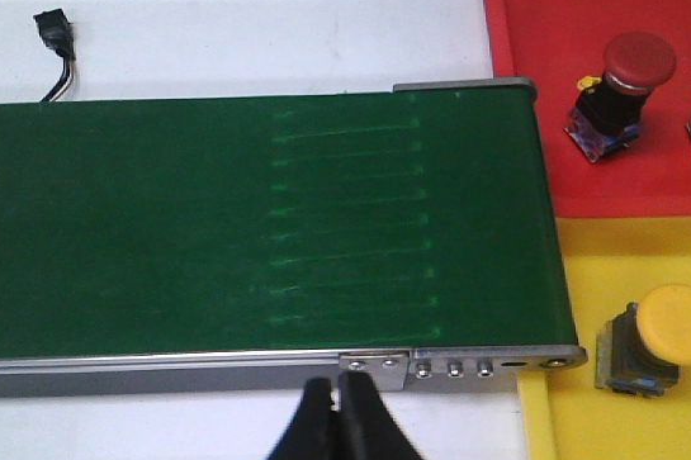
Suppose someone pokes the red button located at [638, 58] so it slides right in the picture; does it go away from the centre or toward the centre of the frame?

Away from the centre.

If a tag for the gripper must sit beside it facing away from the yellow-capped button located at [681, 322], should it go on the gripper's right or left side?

Left.

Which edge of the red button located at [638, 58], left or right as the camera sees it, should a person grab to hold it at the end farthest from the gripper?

Right.

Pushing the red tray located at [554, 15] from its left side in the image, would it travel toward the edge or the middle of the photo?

The edge.

